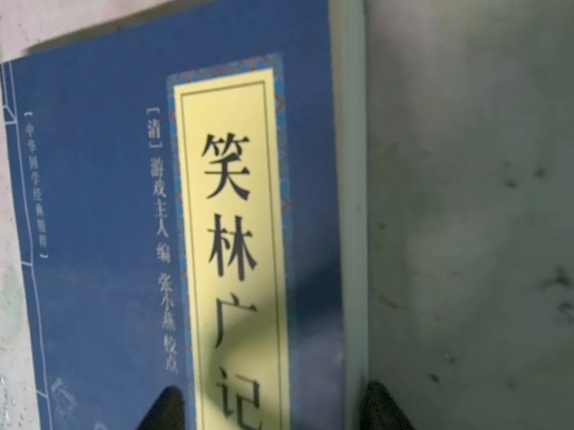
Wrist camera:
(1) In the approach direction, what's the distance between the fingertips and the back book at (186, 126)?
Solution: 3.4cm
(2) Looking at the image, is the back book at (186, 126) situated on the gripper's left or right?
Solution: left
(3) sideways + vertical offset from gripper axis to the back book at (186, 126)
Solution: 1.9cm left, 5.5cm up
